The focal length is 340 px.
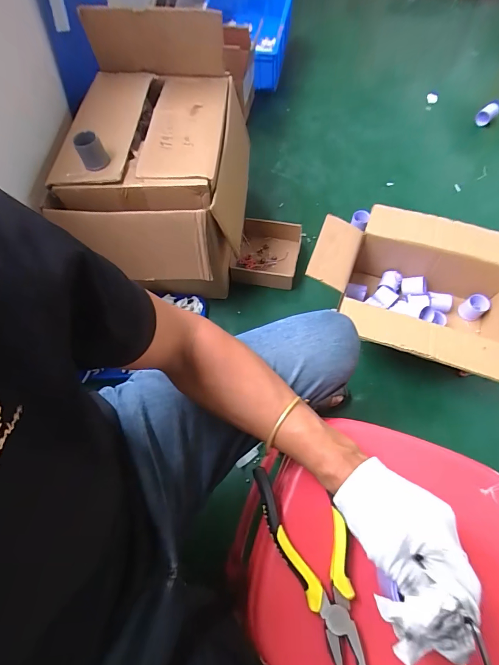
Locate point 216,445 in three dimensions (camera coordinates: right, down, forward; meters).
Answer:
(-0.041, 0.141, 0.425)

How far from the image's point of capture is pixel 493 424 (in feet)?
2.688

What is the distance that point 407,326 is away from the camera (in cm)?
72.8

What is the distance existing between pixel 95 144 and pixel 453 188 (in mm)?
1073

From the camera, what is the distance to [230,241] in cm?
80.6

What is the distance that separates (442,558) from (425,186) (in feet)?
3.815

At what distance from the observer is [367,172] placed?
1160 mm

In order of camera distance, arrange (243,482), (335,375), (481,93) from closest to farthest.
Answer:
(335,375) → (243,482) → (481,93)

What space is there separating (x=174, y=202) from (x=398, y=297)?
61.9 centimetres

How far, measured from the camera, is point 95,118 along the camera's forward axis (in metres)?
0.999

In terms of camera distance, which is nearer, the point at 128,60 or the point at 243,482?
the point at 243,482

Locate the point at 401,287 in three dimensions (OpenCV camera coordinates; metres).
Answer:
(0.429, -0.126, 0.958)

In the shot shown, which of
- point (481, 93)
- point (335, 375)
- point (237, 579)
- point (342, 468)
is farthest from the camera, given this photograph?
point (481, 93)

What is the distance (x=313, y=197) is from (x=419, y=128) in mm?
461

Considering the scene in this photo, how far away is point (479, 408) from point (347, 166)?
2.824 feet

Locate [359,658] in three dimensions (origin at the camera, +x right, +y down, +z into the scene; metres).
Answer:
(0.101, 0.299, 0.312)

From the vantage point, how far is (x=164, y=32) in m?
0.755

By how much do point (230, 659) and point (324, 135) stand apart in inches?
60.97

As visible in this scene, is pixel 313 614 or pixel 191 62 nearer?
pixel 313 614

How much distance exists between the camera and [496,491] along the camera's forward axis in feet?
1.221

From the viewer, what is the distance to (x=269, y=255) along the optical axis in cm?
104.8

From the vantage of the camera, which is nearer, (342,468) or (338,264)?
(342,468)

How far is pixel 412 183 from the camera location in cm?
112.6
